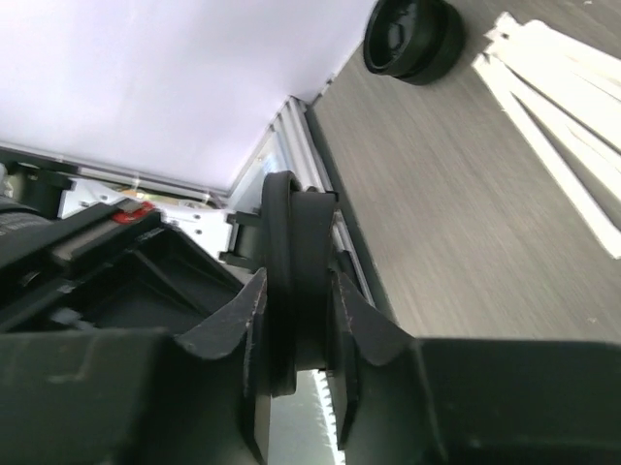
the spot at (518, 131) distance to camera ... 0.352 meters
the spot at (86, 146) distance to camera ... 0.701 meters
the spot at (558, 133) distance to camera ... 0.321 meters
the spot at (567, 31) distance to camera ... 0.329 meters
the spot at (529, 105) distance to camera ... 0.344 meters
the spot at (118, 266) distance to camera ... 0.165 meters
